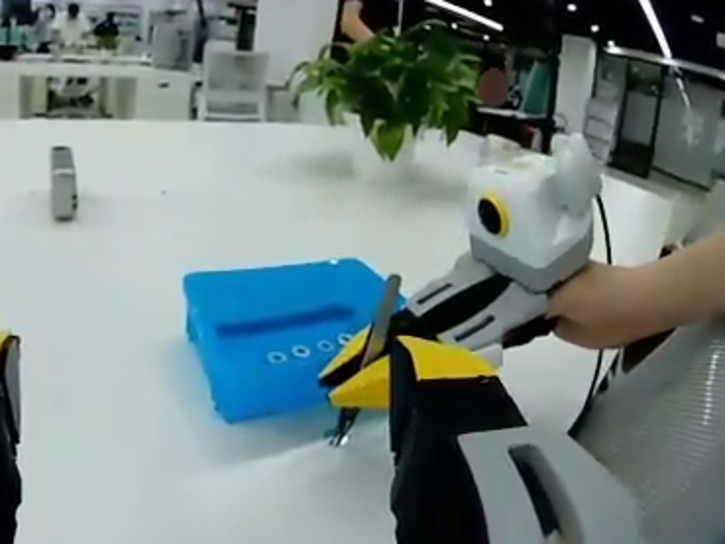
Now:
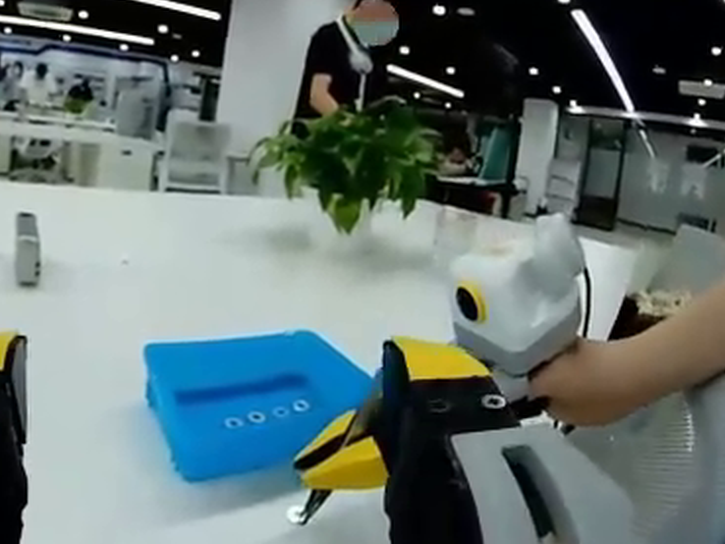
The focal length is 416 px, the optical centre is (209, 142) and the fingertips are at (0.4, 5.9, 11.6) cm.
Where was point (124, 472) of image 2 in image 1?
[163, 412]
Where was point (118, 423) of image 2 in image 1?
[159, 356]
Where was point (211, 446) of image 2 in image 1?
[253, 383]
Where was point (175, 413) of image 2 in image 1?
[217, 348]
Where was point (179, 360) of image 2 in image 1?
[221, 291]
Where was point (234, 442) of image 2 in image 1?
[277, 378]
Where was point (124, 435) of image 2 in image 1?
[165, 368]
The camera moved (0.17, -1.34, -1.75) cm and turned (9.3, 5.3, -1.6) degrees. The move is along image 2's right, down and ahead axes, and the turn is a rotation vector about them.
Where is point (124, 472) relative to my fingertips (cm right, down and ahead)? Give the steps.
Same point in image 1: (163, 412)
Lens distortion: too large to triangulate
Estimated depth ≈ 21.0 cm
Right of the camera ≈ -5.7 cm
Down from the camera ≈ 22.2 cm
Offset = (right, down, depth) − fingertips = (-5.7, 22.2, 21.0) − (0.4, 5.9, 11.6) = (-6.1, 16.3, 9.4) cm
Would the fingertips close on that exact spot? no
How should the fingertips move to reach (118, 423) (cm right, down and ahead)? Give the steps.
Same point in image 1: (159, 356)
Lens distortion: too large to triangulate
Estimated depth ≈ 26.3 cm
Right of the camera ≈ -7.0 cm
Down from the camera ≈ 21.8 cm
Offset = (right, down, depth) − fingertips = (-7.0, 21.8, 26.3) − (0.4, 5.9, 11.6) = (-7.4, 15.9, 14.7) cm
Would the fingertips close on that exact spot? no
